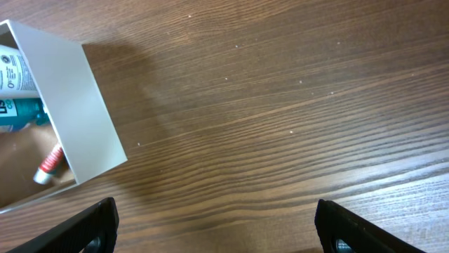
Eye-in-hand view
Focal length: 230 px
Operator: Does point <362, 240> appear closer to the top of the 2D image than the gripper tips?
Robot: no
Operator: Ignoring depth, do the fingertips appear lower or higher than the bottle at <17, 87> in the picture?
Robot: lower
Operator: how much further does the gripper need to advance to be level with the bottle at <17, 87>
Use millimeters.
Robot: 159 mm
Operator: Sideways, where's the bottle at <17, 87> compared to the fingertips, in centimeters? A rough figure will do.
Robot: left: 22 cm
